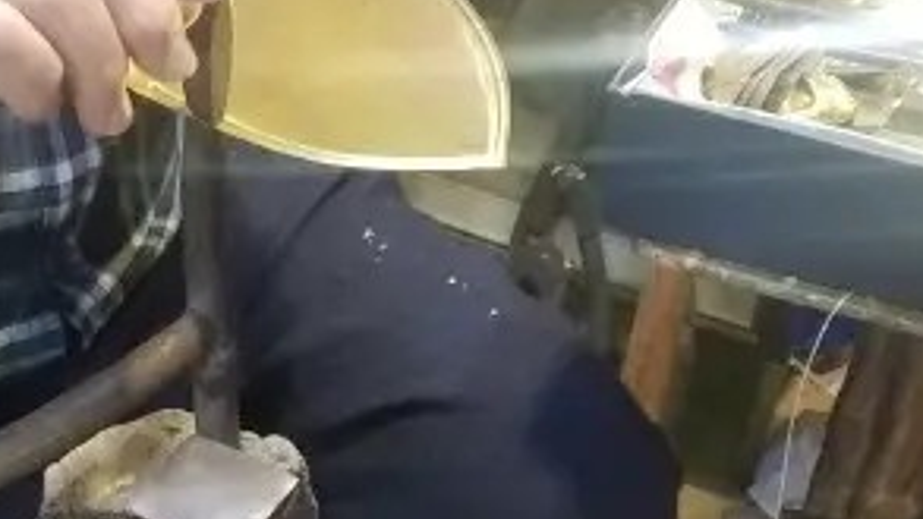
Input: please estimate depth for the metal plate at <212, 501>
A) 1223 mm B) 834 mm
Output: A
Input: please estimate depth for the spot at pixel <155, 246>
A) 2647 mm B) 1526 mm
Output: B
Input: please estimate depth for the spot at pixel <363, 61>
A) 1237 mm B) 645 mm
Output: A
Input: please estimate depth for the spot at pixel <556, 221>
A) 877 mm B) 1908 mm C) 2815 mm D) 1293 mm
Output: B
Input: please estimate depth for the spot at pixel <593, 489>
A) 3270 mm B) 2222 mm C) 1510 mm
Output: C
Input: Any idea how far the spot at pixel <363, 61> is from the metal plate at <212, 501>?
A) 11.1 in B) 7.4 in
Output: B
